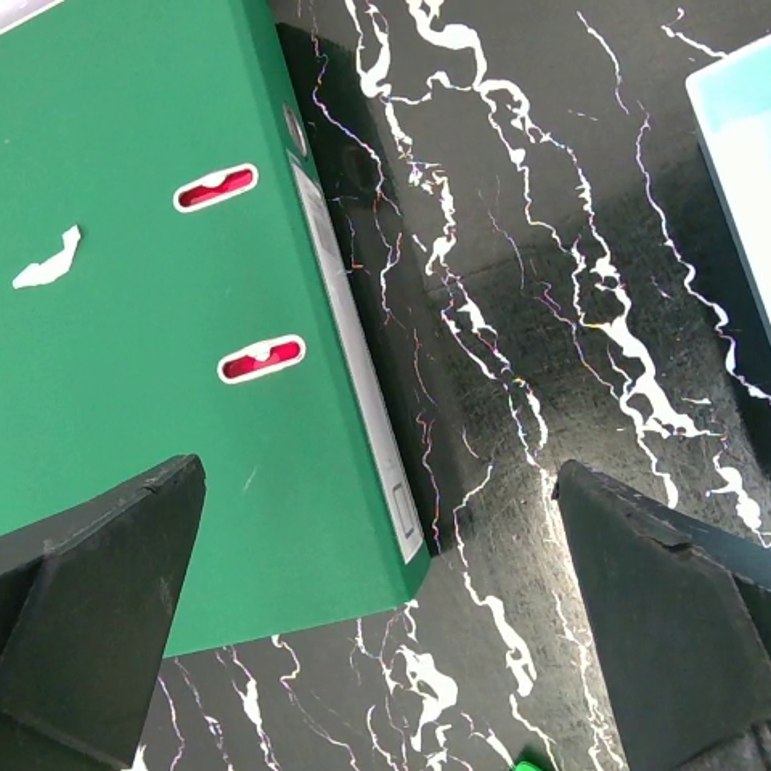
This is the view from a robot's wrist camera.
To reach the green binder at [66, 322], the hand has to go left.
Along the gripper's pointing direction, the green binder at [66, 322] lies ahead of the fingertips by 13 cm.
